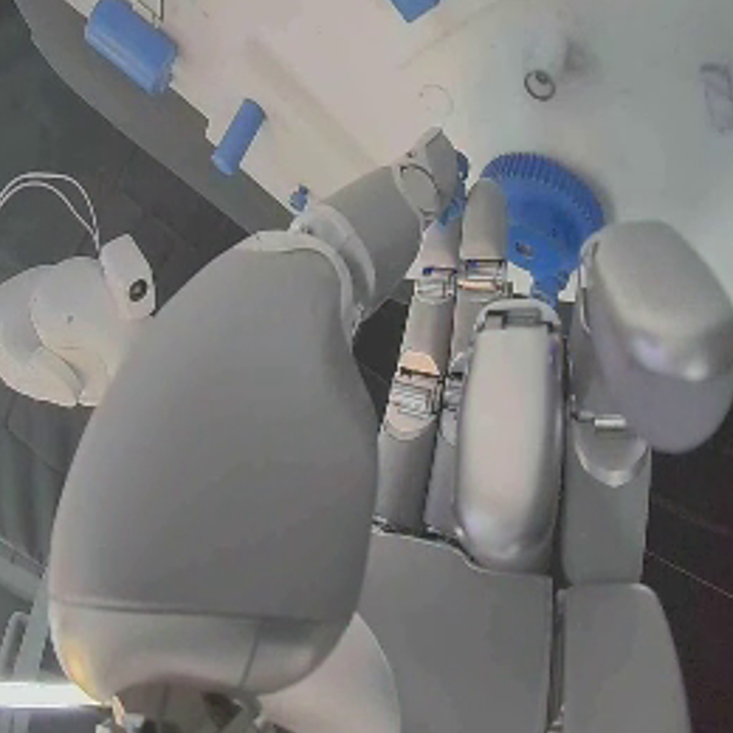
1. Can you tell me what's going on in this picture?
A grey robotic hand reaches over a pale surface with several blue parts on it, including a round toothed one near its fingertips.
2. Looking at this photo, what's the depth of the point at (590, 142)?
11.1 cm.
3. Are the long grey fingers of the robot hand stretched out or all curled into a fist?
They are not all curled into a fist; at least two of the fingers are stretched out.
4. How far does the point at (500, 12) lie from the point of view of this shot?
8.9 cm.
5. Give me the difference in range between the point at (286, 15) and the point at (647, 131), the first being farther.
4.1 cm.
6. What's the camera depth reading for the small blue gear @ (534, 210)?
14.0 cm.
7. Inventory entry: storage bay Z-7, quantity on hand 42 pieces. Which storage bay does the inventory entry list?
Bay Z-7
